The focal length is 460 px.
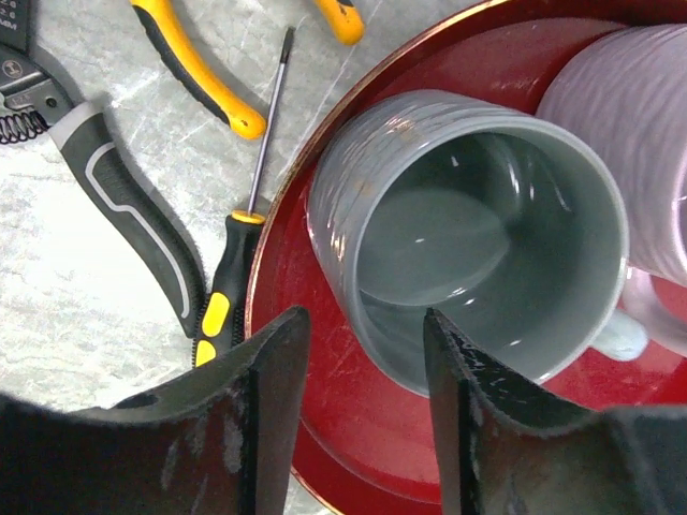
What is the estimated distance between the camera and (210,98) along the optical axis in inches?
6.99

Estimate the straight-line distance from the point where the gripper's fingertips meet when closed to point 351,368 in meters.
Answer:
0.10

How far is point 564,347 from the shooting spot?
0.15 meters

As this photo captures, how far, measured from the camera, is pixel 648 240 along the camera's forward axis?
14.7 centimetres

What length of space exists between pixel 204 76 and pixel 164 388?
12.9 cm

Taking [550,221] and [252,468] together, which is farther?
[550,221]

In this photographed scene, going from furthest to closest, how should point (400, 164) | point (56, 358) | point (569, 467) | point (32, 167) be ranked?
point (56, 358), point (32, 167), point (400, 164), point (569, 467)

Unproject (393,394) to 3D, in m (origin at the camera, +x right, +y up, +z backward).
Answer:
(0.028, -0.074, -0.250)

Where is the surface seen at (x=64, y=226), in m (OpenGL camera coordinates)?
(-0.115, 0.013, -0.202)

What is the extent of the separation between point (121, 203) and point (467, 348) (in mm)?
151

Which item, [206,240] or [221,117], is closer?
[221,117]

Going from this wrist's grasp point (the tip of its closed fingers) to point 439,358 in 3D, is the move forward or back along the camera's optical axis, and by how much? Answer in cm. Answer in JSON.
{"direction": "back", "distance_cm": 4.5}

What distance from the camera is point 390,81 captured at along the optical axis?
0.610 ft

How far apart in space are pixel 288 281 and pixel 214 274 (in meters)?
0.03

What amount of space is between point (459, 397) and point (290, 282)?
14.7cm

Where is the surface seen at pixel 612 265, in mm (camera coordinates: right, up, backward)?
(85, -3, -140)

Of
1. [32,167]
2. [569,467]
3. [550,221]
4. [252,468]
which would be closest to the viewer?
[569,467]

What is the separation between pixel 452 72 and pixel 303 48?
0.06 meters

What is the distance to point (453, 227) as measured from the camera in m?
0.21

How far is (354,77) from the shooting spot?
0.636ft

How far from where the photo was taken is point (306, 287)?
0.724 feet

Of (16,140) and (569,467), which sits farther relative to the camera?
(16,140)

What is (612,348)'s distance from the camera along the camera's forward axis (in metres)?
0.16

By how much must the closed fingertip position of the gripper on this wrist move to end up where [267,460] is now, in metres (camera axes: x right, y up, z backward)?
(-0.023, -0.024, 0.051)

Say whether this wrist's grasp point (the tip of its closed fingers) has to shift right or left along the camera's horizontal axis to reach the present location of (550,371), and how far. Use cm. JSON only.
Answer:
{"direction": "right", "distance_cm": 6.1}

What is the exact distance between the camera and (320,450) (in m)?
0.25

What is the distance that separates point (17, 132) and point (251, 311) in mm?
109
